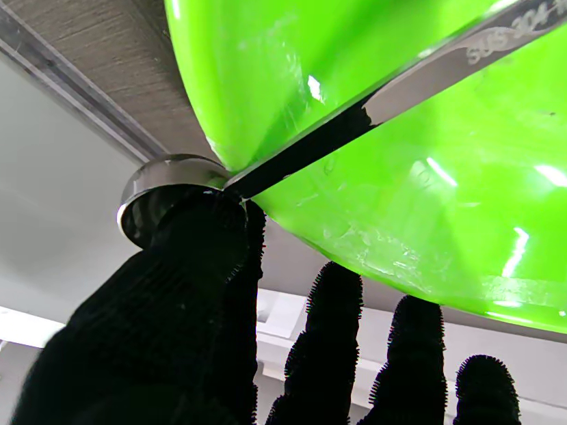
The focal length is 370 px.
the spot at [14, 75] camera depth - 15.2 centimetres
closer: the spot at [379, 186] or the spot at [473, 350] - The spot at [379, 186]
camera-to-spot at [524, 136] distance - 11.2 centimetres
